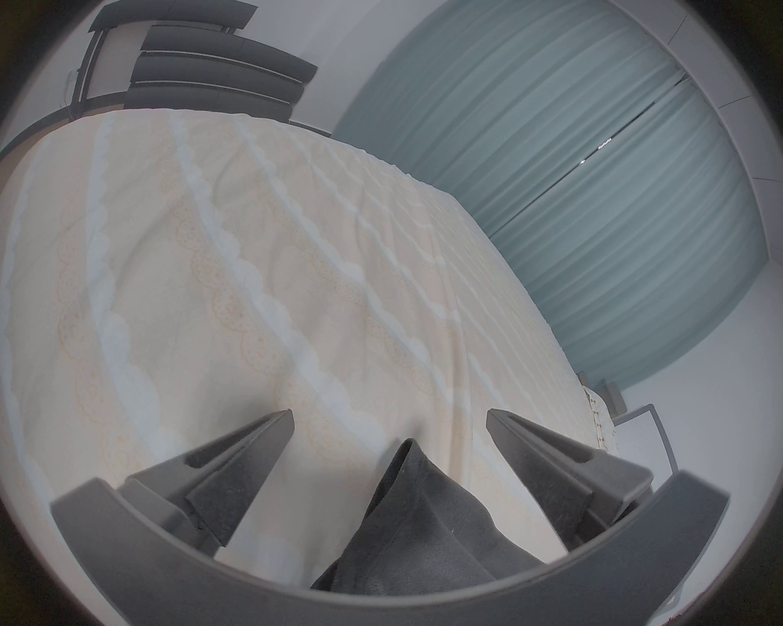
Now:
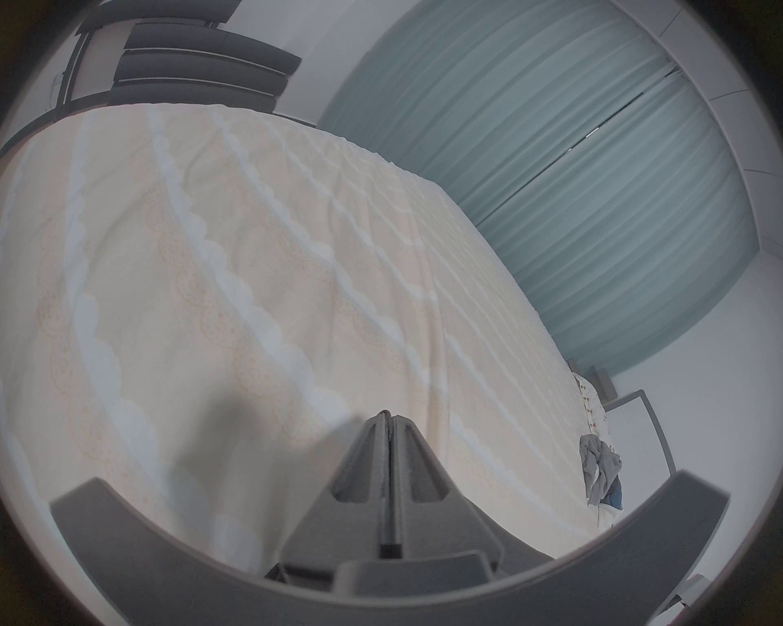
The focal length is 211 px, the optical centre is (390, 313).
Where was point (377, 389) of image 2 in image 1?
[407, 410]
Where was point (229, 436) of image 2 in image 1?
[273, 462]
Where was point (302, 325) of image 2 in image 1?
[338, 349]
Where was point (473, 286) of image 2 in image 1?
[490, 302]
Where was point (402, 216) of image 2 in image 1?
[423, 232]
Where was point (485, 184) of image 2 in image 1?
[499, 196]
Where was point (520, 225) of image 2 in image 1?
[532, 237]
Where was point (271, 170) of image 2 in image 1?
[298, 185]
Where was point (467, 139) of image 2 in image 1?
[481, 151]
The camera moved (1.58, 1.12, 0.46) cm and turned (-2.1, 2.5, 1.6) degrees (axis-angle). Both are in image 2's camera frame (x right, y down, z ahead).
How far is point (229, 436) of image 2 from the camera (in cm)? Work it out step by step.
Same point in image 1: (273, 462)
Lens distortion: too large to triangulate
Estimated depth ≈ 6.7 cm
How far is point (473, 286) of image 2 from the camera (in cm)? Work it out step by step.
Same point in image 1: (490, 302)
Lens distortion: small
Without the rotation = (490, 302) rotated by (2.1, -2.5, -1.6) degrees = (479, 292)
Parallax in x = 479 - 473 = 6 px, too small to triangulate
Estimated depth ≈ 38.7 cm
